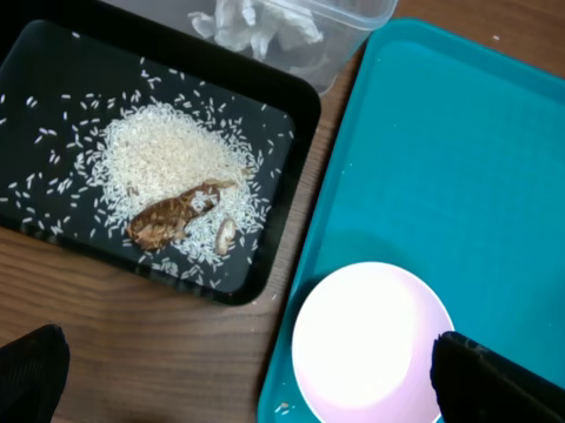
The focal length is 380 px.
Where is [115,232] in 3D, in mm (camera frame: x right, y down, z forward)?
(-128, 16, 283)

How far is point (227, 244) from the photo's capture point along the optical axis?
0.301 metres

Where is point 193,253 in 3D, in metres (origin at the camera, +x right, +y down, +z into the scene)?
(-0.070, 0.033, 0.295)

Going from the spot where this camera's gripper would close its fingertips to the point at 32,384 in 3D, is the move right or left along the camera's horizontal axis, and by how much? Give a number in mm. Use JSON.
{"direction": "left", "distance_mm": 45}

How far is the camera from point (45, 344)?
0.082 m

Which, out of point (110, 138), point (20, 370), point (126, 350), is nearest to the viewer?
point (20, 370)

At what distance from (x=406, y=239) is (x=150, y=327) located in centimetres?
22.3

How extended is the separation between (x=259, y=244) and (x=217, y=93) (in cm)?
13.6

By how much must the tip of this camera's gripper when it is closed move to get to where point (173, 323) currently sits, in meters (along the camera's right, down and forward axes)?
(-0.074, 0.051, 0.187)

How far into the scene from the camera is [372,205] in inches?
13.37

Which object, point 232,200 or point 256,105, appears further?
point 256,105

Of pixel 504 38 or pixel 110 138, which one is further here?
pixel 504 38

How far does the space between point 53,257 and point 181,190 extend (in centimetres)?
10.8

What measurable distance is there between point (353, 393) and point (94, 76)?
1.076ft

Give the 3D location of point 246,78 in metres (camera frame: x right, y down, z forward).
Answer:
(-0.030, -0.110, 0.315)

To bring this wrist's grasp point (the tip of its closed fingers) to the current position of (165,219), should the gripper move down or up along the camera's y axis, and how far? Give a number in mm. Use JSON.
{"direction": "up", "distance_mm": 28}

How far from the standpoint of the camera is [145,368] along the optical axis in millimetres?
271

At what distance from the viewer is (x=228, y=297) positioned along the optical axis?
293 millimetres

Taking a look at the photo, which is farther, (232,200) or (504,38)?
(504,38)

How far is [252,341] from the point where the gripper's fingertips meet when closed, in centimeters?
20.9

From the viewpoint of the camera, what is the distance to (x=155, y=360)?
27.4 cm

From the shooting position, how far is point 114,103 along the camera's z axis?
305mm

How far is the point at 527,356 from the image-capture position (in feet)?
1.117

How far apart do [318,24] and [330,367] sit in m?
0.252

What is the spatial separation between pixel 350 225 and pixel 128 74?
22.7 cm

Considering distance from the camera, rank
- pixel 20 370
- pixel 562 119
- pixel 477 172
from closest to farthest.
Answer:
pixel 20 370 < pixel 477 172 < pixel 562 119

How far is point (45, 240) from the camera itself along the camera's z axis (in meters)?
0.262
